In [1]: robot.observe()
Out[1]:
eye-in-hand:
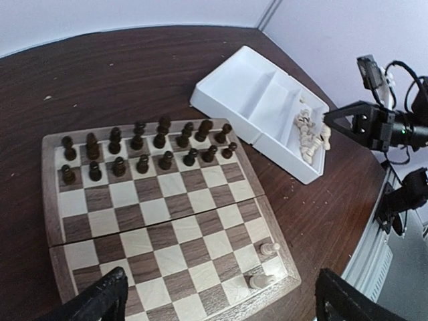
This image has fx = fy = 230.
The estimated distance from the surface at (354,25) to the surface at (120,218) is eighty-three centimetres.
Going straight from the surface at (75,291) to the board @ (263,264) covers twenty-two centimetres.
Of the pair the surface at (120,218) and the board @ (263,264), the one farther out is the board @ (263,264).
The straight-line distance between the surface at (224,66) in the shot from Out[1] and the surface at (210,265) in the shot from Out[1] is thirty-seven centimetres.
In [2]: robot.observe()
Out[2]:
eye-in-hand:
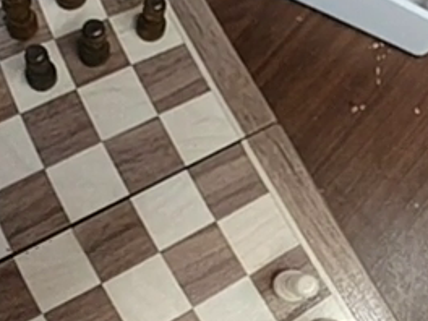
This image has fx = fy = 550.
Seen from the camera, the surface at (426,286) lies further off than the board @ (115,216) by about four centimetres.
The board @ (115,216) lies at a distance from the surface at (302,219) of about nine centimetres.
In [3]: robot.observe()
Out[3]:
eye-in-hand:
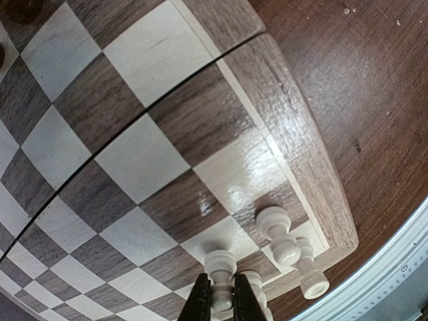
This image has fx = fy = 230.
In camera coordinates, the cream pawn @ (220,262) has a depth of ten centimetres.
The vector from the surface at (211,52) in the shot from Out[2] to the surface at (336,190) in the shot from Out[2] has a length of ten centimetres.
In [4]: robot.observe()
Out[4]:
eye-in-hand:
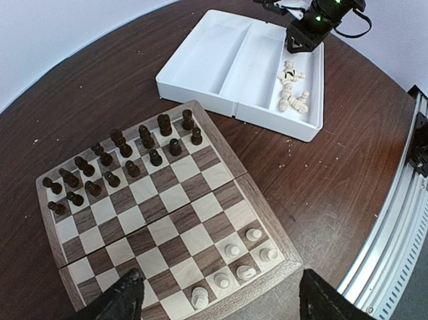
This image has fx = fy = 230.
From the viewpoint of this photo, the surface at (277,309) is twenty-five centimetres away.
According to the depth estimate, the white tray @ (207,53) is forty-two centimetres from the camera.
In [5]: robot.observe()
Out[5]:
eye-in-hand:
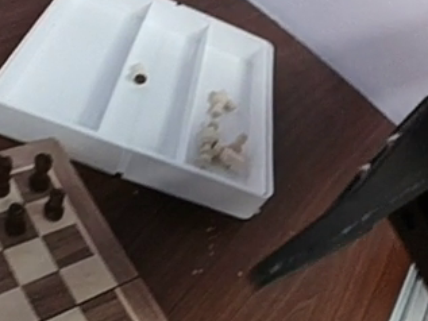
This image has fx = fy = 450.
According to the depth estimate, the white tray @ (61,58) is forty-seven centimetres from the camera.
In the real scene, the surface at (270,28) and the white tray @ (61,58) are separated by thirty-seven centimetres, point to point.
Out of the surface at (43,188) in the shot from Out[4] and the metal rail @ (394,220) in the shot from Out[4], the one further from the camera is the metal rail @ (394,220) in the shot from Out[4].
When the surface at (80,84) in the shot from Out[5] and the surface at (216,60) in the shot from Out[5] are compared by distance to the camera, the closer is the surface at (80,84) in the shot from Out[5].
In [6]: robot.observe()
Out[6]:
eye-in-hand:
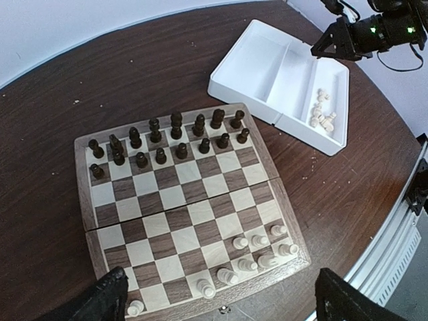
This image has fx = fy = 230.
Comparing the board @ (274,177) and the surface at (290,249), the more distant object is the board @ (274,177).
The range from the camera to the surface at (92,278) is twenty-five centimetres.
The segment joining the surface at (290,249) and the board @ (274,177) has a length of eleven centimetres.
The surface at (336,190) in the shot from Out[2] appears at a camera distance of thirty centimetres.
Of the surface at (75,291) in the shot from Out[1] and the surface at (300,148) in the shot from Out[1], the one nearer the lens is the surface at (75,291) in the shot from Out[1].
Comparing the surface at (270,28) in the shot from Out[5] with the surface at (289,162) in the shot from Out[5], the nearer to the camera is the surface at (289,162) in the shot from Out[5].
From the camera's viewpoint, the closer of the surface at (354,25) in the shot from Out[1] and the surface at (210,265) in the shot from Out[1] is the surface at (210,265) in the shot from Out[1].
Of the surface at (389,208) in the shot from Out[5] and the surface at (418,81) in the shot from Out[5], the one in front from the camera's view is the surface at (389,208) in the shot from Out[5].
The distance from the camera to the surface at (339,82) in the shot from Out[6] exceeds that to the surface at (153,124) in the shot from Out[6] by twenty centimetres.
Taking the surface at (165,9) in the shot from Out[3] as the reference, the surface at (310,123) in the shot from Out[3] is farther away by two centimetres.
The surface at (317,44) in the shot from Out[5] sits seventy-seven centimetres from the camera.
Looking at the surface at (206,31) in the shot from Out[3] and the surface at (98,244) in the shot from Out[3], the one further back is the surface at (98,244) in the shot from Out[3].
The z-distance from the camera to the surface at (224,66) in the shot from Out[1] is forty-three centimetres.
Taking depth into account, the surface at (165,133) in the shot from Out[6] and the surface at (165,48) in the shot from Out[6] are twenty-four centimetres apart.
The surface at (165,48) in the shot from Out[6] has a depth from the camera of forty-three centimetres.
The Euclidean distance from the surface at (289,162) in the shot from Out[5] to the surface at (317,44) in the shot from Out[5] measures thirty-four centimetres.
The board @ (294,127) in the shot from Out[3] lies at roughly nine centimetres from the camera.
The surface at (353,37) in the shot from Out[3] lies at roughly ten centimetres from the camera.
